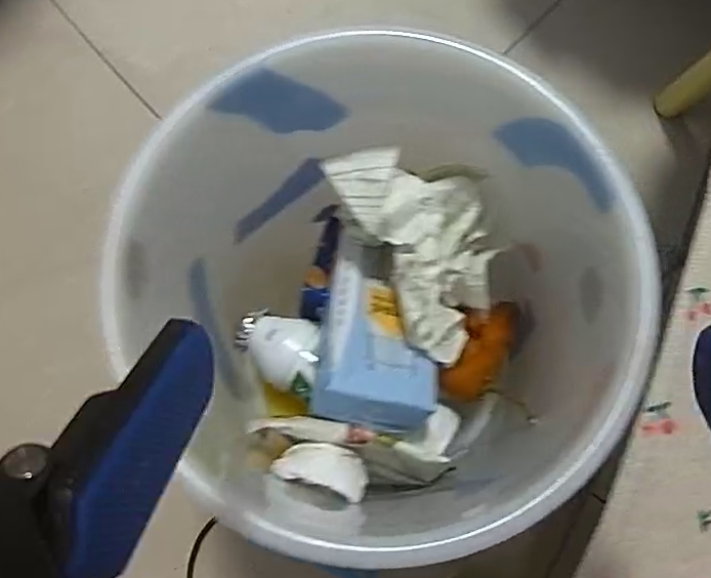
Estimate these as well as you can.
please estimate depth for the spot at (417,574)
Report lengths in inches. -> 13.1 in
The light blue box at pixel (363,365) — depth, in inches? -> 10.4 in
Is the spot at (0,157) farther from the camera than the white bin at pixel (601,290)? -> yes
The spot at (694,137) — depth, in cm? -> 53.3 cm
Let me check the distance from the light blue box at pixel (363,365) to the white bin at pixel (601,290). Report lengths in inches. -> 4.0 in
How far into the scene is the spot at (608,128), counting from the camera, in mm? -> 541 mm
